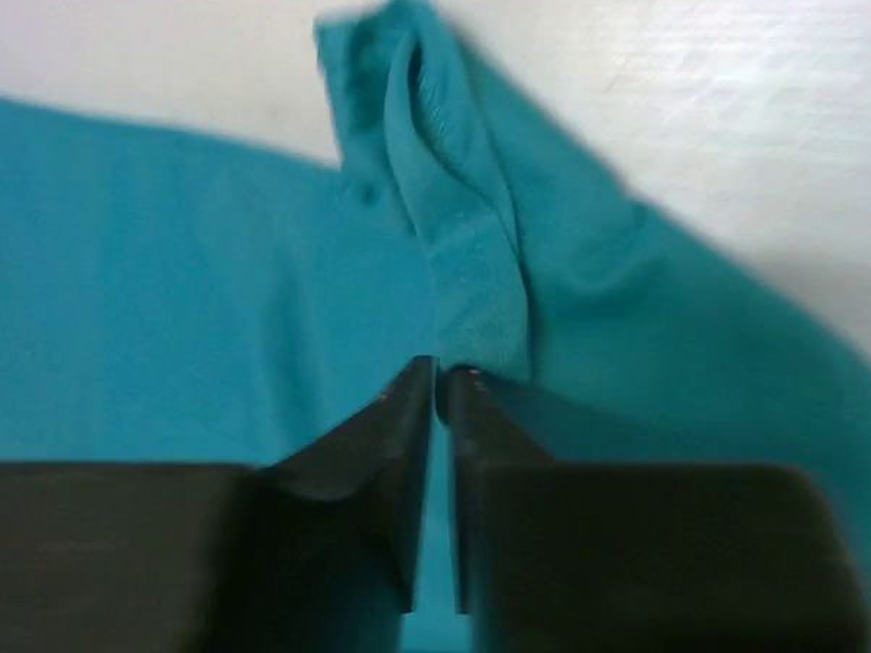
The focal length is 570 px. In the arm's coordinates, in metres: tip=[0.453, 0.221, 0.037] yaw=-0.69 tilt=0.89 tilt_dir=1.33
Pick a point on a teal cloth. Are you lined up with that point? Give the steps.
Teal cloth: at (210, 297)
Where the gripper would land if it went straight down: (468, 366)
Gap right in the picture ≈ -0.104 m
Gap up in the picture ≈ 0.015 m
Picture right, in the arm's axes = (cos(yaw), sin(yaw)) = (cos(-0.69), sin(-0.69)) = (0.771, -0.637)
Picture up, in the arm's axes = (-sin(yaw), cos(yaw)) = (0.637, 0.771)
Move = gap right × picture right + gap up × picture up = -0.104 × (0.771, -0.637) + 0.015 × (0.637, 0.771) = (-0.071, 0.078) m
Target = tip + move = (0.453, 0.221) + (-0.071, 0.078) = (0.382, 0.299) m
Distance to move = √((-0.071)² + 0.078²) = 0.105 m
Lined up (within 0.02 m)? 0.105 ≥ 0.02, so no
